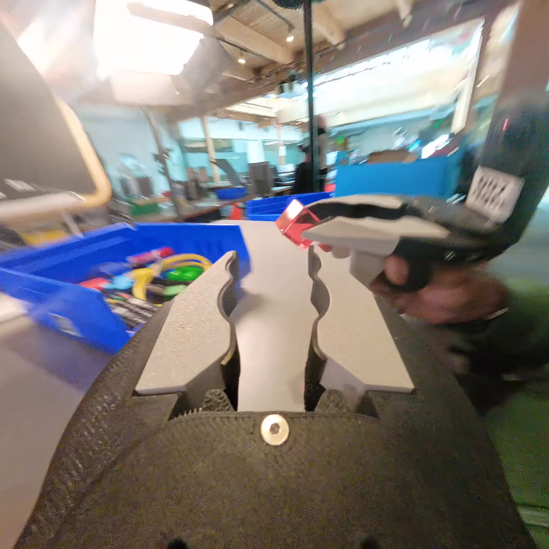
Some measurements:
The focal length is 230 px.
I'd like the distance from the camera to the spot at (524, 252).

219.7 cm

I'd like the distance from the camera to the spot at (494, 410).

17.4 cm

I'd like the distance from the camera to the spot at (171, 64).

63.9 cm

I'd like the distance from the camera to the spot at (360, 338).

7.6 cm

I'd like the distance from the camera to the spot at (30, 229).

144.5 cm

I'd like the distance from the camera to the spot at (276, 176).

436.7 cm

